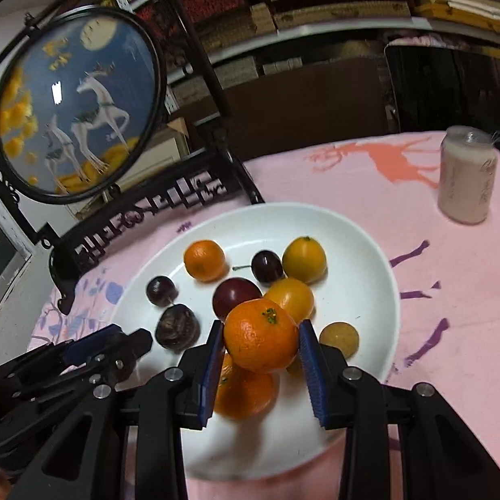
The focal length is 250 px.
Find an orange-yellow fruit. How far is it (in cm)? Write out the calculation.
Location: (205, 263)
Edges: (199, 241), (209, 281)
Apparent span = √((209 − 199)² + (281 − 241)²) = 41 px
Actual span ≈ 4.0 cm
Depth = focal length × actual span ÷ apparent span = 250 × 4.0 ÷ 41 = 24.4 cm
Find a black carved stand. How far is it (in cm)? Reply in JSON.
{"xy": [212, 172], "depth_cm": 34.0}
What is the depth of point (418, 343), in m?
0.143
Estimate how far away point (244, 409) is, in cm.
12.8
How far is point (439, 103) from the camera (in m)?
0.596
